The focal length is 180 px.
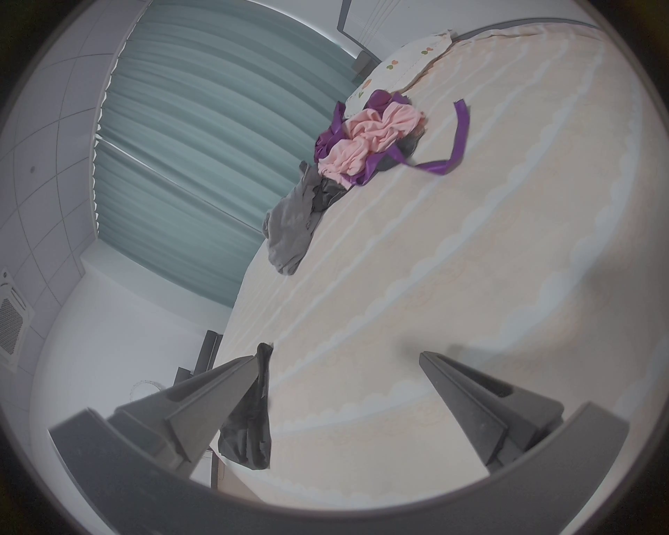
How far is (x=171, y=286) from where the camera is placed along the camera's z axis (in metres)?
2.103

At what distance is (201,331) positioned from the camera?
2.123 metres

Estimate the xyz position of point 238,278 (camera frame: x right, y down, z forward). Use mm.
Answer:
(-1231, 135, 2160)

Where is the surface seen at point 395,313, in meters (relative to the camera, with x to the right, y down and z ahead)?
(0.051, 0.038, 0.143)

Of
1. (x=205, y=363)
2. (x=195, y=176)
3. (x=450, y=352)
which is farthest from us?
(x=205, y=363)

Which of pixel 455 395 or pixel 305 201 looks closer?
pixel 455 395

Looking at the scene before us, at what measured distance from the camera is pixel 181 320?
1.993 meters

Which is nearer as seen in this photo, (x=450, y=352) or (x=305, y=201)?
(x=450, y=352)

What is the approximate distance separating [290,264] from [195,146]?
5.502 feet

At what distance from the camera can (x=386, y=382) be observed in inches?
4.70

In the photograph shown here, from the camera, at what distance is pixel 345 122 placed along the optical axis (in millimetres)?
287

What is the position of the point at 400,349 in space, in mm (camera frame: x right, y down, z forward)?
(50, 61, 124)

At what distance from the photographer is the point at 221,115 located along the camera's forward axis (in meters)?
1.012

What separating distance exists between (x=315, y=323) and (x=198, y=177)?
1.861 m

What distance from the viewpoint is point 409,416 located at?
92 mm

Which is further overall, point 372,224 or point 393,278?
point 372,224

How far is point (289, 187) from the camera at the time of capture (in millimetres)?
1481

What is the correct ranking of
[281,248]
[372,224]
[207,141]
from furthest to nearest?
[207,141]
[281,248]
[372,224]

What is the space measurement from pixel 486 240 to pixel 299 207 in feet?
1.190

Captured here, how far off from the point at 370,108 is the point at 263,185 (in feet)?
4.740

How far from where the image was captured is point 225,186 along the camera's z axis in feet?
4.628

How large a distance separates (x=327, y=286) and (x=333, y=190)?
0.810 ft

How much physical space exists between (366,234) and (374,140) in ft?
0.676
